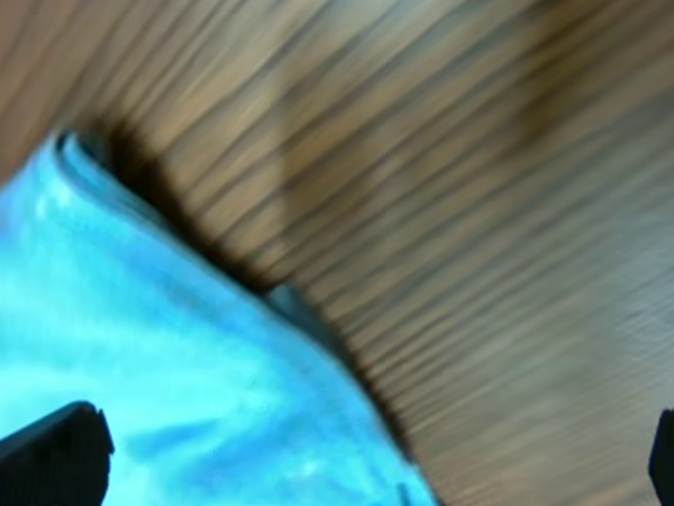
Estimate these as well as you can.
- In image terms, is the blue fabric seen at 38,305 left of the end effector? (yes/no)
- Yes.
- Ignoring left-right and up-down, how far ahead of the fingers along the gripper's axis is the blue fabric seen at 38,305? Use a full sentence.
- The fingertips would draw even with the blue fabric seen at 38,305 after a forward move of 74 millimeters.
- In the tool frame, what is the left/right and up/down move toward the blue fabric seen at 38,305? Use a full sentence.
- In the gripper frame, pointing the fingers straight at the blue fabric seen at 38,305 calls for a shift of 102 millimeters to the left and 23 millimeters down.
